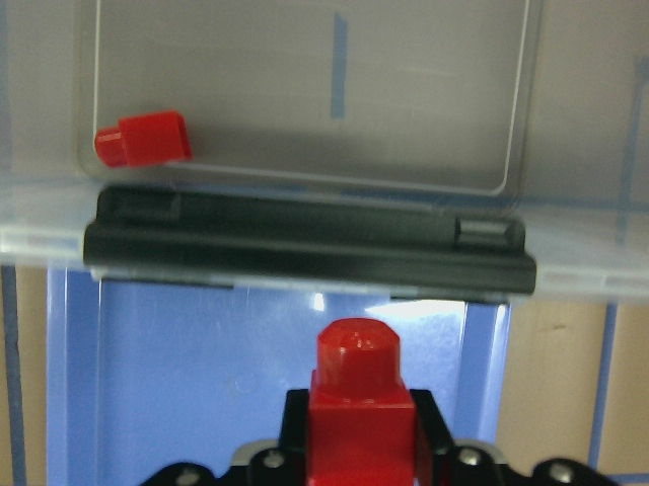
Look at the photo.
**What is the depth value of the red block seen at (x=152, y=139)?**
It's roughly 30.0 centimeters from the lens.

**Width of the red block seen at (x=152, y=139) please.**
Best guess: 3.2 centimeters.

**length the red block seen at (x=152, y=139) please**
It measures roughly 5.8 centimeters.

